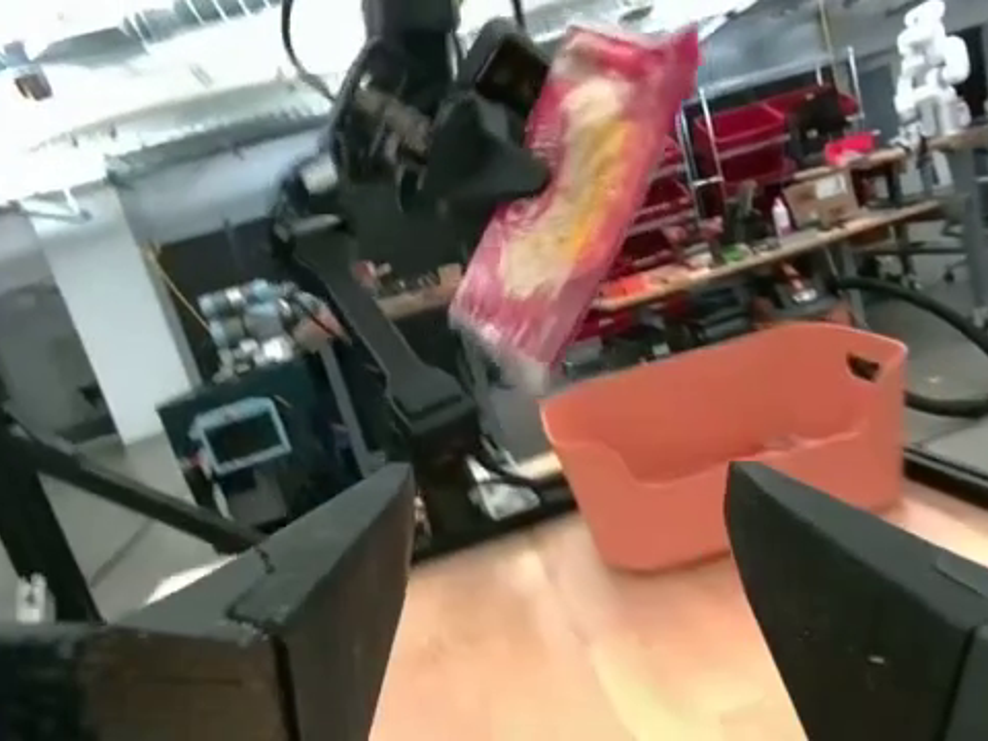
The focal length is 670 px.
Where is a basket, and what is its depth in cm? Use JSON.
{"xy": [768, 400], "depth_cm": 62.9}
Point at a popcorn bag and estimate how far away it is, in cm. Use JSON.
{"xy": [538, 225], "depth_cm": 32.1}
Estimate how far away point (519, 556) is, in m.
0.588
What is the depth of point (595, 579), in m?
0.520
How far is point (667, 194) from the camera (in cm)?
430.4
